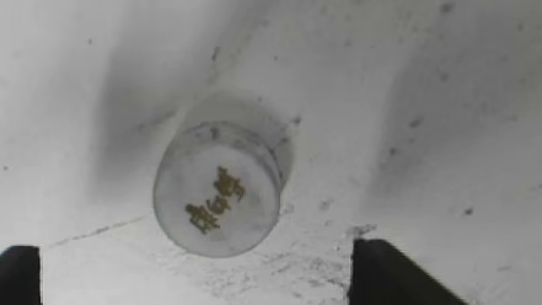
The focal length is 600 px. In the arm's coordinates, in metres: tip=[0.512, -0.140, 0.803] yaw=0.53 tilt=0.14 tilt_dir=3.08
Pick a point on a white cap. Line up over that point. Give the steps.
White cap: pixel (219, 190)
Where the gripper would land: (207, 236)
Error right in the image ≈ 0.003 m
Error up in the image ≈ 0.012 m
Image right, in the arm's axes = (cos(yaw), sin(yaw)) = (cos(0.53), sin(0.53)) = (0.863, 0.506)
Image up, in the arm's axes = (-sin(yaw), cos(yaw)) = (-0.506, 0.863)
Move = error right · image right + error up · image up = 0.003 · (0.863, 0.506) + 0.012 · (-0.506, 0.863) = (-0.003, 0.012) m
New position = tip + move = (0.512, -0.140) + (-0.003, 0.012) = (0.509, -0.128) m
Distance to move = √((-0.003)² + 0.012²) = 0.012 m
Lined up before the move (within 0.02 m)? 0.012 < 0.02, so yes
